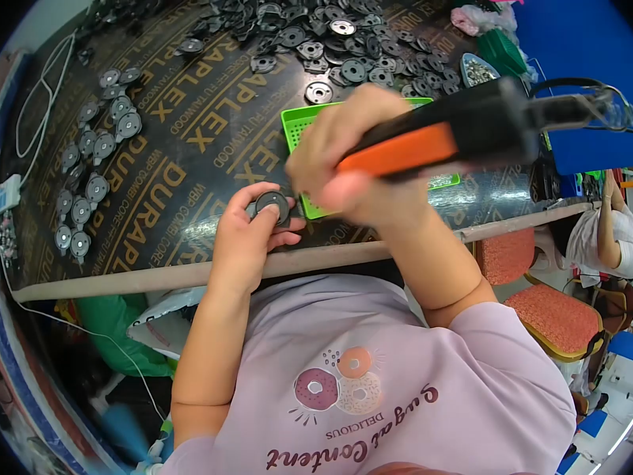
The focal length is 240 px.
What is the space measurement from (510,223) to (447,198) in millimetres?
189

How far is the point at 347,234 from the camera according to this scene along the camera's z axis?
1.111 ft

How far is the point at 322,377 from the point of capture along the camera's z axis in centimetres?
21.3

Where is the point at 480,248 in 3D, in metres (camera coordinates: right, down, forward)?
(0.613, 0.040, 0.761)

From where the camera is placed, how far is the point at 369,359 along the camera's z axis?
21.3 cm

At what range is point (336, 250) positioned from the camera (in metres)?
0.328

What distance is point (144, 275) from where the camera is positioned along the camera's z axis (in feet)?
0.950

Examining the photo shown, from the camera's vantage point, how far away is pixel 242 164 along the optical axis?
31.6cm

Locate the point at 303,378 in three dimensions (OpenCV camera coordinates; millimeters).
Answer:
(-14, 136, 208)

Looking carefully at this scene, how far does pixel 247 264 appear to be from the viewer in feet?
0.809

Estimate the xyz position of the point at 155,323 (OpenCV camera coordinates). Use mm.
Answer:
(-463, 242, 553)

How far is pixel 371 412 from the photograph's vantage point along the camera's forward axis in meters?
0.178

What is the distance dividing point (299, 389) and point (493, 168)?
0.507 metres

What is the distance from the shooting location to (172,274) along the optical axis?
298mm

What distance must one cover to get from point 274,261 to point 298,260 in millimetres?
31

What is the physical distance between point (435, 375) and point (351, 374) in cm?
8.2
